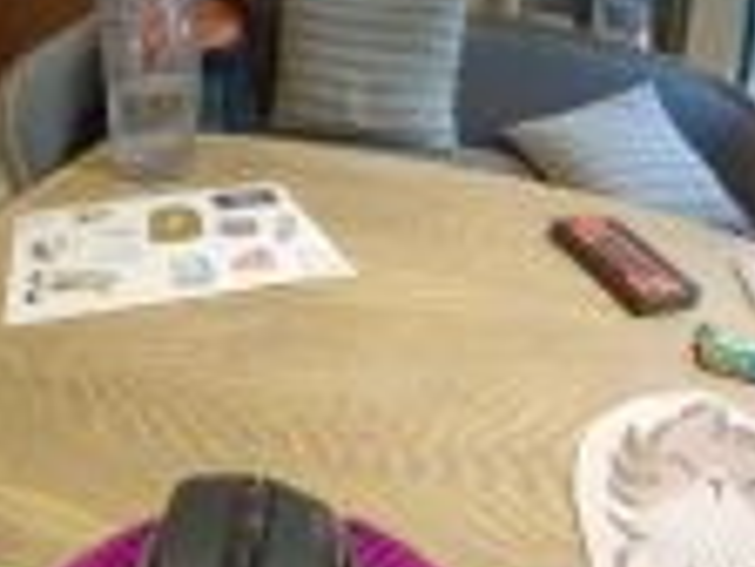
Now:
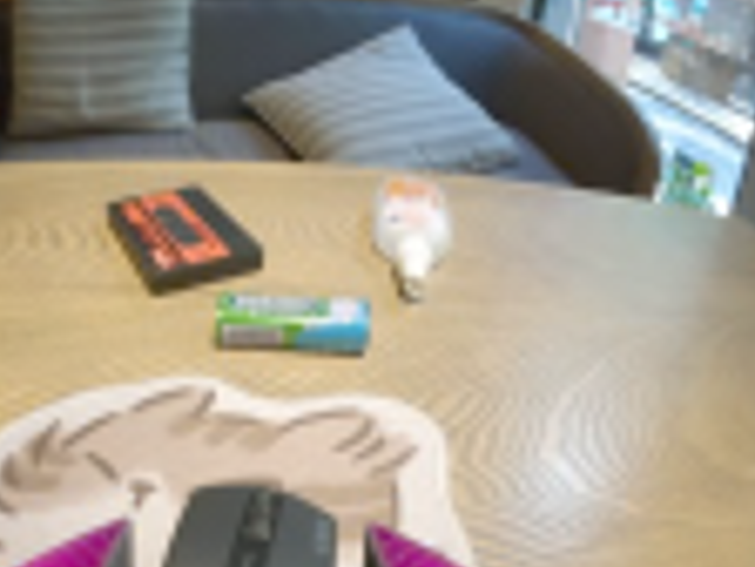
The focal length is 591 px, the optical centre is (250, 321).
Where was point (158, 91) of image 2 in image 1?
[427, 109]
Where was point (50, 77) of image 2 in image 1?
[321, 76]
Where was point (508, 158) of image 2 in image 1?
[737, 229]
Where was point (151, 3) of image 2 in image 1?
[426, 21]
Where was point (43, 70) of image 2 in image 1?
[315, 68]
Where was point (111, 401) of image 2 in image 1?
[661, 409]
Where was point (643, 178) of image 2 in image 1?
out of view
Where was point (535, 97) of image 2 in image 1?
out of view
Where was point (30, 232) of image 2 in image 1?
[478, 233]
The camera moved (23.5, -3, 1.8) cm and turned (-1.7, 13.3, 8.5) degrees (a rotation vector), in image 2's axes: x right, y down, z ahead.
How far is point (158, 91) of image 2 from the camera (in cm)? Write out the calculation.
Same point in image 1: (427, 109)
Lens distortion: too large to triangulate
Estimated depth: about 123.3 cm
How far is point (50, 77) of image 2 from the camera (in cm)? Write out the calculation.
Same point in image 1: (321, 76)
Lens distortion: too large to triangulate
Estimated depth: about 118.1 cm
